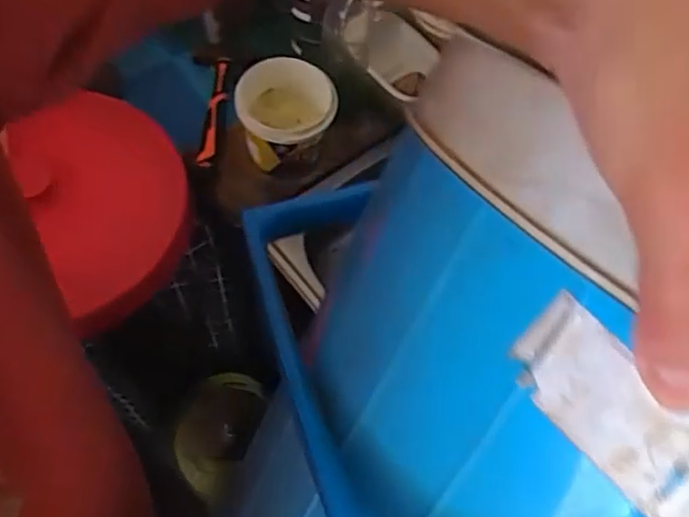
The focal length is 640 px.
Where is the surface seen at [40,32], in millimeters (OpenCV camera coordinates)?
(-107, -80, 230)

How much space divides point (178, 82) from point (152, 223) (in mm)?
235

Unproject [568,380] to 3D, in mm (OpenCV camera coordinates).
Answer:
(66, 36, 189)

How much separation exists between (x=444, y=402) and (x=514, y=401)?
34 mm

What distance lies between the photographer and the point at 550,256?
189 millimetres

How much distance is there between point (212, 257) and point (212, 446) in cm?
47.7

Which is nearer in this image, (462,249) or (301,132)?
(462,249)

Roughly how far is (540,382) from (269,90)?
0.81m

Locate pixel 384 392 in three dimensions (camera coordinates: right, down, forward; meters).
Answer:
(0.016, 0.053, 0.252)

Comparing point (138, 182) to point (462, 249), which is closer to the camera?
point (462, 249)

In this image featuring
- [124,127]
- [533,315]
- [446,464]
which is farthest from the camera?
[124,127]

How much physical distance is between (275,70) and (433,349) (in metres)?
0.76

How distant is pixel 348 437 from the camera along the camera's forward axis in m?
0.26

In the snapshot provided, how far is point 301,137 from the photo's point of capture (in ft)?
2.87

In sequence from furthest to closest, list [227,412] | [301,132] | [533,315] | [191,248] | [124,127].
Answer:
[227,412], [191,248], [124,127], [301,132], [533,315]

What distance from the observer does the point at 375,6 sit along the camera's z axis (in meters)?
0.98

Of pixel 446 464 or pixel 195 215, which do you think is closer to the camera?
pixel 446 464

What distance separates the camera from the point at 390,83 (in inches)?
39.36

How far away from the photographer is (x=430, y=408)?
232 mm

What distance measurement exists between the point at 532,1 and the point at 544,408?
0.389 ft

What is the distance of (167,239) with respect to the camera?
1073 millimetres

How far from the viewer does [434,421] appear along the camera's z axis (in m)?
0.23

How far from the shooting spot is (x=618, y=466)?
0.18 m
